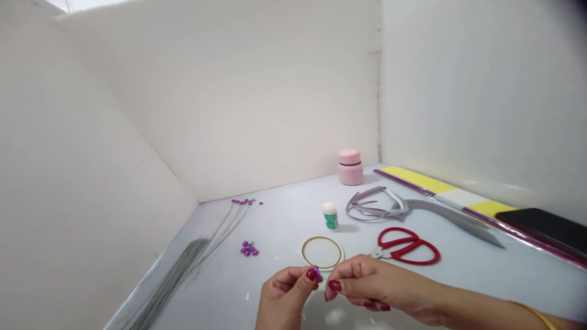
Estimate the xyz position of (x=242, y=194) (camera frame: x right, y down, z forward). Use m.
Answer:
(-0.216, 0.166, 0.610)

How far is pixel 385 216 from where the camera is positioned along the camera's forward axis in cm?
39.6

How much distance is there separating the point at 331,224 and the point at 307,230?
0.072 m

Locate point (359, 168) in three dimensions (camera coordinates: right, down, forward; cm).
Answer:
(22.2, 1.6, 55.0)

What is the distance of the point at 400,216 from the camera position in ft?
1.331

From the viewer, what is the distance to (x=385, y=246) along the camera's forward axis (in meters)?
0.335

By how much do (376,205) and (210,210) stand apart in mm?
557

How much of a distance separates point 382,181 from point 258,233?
476 mm

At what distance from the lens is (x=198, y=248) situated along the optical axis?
375mm

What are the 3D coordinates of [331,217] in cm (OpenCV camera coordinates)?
(8.4, 15.8, 35.2)

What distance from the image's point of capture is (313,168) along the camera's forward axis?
112.7 cm

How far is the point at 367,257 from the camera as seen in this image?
21.6 cm

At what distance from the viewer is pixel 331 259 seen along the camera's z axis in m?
0.314

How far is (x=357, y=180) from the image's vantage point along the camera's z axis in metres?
0.568

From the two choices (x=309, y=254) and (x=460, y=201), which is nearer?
(x=309, y=254)

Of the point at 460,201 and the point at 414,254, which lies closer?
the point at 414,254

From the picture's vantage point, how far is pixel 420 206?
429 millimetres

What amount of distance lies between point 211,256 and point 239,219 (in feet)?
0.469

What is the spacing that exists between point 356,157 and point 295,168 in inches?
24.86

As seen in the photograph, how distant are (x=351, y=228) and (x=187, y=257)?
42.5 centimetres

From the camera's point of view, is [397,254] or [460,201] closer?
[397,254]
